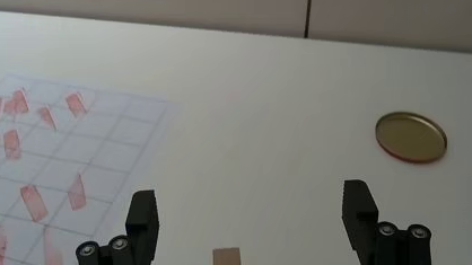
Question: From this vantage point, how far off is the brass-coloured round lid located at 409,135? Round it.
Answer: approximately 41 centimeters

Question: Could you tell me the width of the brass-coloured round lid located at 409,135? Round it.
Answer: approximately 6 centimeters

